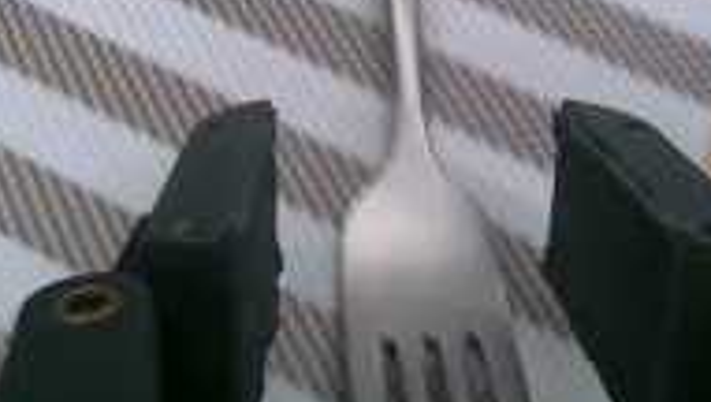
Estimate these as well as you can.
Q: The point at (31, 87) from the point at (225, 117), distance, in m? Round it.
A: Just about 0.05 m.
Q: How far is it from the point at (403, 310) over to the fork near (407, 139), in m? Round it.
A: Around 0.03 m.
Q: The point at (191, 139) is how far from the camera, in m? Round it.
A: Maybe 0.09 m.
